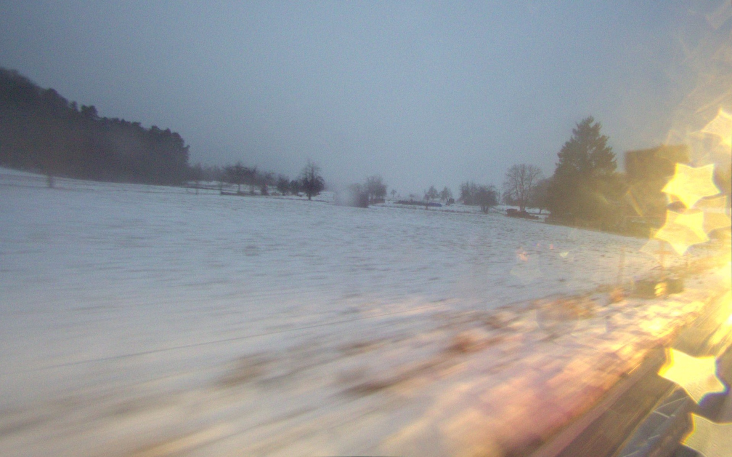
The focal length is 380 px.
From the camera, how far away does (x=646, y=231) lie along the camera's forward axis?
4599 cm

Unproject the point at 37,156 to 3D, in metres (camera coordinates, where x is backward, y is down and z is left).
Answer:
(-38.62, -6.63, 32.96)

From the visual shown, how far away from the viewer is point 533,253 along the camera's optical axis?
18141 mm

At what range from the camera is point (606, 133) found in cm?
6310

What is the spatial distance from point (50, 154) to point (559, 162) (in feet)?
235

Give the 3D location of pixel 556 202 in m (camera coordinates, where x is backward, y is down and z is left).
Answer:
(-66.35, -3.70, -34.18)

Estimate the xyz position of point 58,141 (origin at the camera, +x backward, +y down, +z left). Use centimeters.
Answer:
(-3892, -817, 3113)

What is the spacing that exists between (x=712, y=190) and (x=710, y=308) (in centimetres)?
8146

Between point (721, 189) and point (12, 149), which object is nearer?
point (12, 149)

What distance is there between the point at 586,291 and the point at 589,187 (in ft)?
203

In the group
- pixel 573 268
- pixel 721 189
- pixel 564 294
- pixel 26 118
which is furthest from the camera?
pixel 721 189

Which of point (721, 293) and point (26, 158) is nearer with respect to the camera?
point (721, 293)

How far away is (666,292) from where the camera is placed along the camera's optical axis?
8.37 metres

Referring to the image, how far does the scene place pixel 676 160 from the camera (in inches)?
349

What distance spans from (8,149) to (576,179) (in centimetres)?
7476

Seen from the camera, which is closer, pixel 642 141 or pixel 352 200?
pixel 642 141

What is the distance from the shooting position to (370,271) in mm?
9835

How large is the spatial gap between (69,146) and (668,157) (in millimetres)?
51424

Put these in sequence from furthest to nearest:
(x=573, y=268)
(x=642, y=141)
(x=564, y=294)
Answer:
1. (x=573, y=268)
2. (x=642, y=141)
3. (x=564, y=294)

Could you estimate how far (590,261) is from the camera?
16.9 meters

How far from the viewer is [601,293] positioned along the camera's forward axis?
29.5 ft

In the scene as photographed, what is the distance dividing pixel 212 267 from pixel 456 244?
12942mm

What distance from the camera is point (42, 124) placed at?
39.3 m
